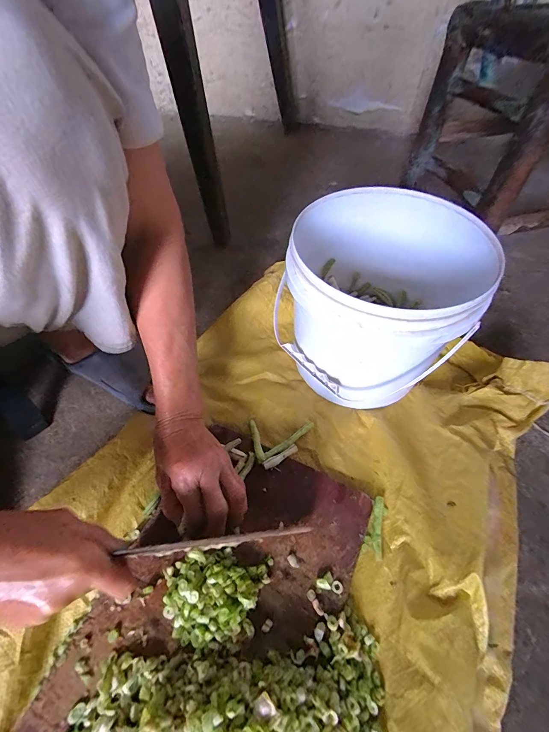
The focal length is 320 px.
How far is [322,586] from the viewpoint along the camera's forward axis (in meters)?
0.312

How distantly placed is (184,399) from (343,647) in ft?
0.907

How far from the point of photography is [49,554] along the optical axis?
0.222m

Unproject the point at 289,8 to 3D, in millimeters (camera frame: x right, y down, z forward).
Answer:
(34, -821, 739)

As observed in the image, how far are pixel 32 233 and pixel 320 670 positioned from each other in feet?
1.271

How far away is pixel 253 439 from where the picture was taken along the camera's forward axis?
1.305 ft

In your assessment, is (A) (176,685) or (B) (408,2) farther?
(B) (408,2)

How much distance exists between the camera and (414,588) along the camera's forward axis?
304 mm

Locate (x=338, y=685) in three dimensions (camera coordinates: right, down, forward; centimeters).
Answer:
(5.3, 26.7, 26.9)

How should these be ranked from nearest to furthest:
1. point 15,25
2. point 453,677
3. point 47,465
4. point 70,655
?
point 15,25, point 453,677, point 70,655, point 47,465

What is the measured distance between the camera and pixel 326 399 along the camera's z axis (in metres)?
0.449

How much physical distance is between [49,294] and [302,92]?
0.927 meters

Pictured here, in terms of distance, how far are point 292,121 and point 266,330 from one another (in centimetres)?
72.4

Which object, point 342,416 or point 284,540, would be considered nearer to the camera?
point 284,540

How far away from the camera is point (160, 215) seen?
0.962 feet

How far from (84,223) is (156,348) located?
16.8 cm

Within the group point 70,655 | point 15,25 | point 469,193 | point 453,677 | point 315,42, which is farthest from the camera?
point 315,42

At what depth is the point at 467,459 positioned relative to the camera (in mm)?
339

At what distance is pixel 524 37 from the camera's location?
0.444 meters

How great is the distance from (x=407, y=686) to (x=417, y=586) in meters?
0.072

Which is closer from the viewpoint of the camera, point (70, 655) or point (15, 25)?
point (15, 25)

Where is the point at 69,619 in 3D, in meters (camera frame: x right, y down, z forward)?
(-0.196, 0.242, 0.308)

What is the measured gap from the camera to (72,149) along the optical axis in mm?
156
